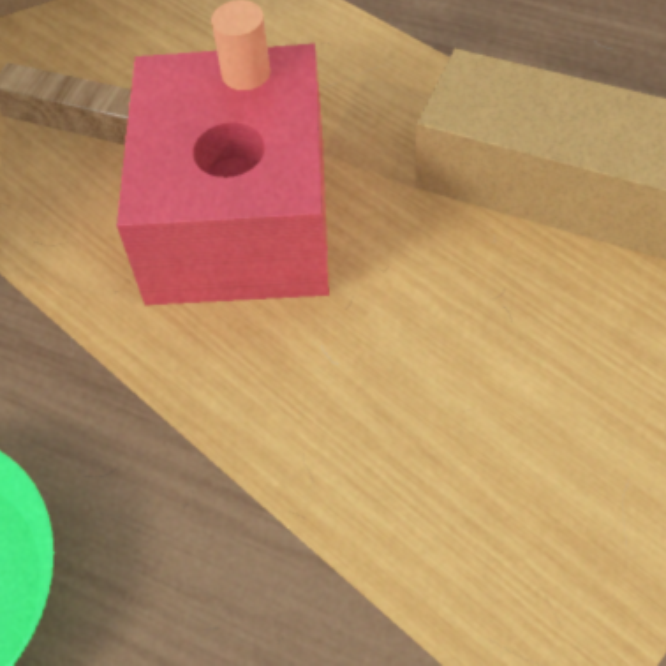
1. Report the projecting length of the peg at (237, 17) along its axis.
Around 3.9 cm.
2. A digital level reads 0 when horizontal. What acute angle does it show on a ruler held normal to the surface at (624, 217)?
Around 0 degrees.
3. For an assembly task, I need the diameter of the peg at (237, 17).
Around 2.7 cm.
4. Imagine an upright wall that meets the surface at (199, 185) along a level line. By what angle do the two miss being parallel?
Around 90 degrees.
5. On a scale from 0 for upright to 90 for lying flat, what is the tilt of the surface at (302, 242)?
Around 0 degrees.
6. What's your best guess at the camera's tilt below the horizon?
Around 59 degrees.
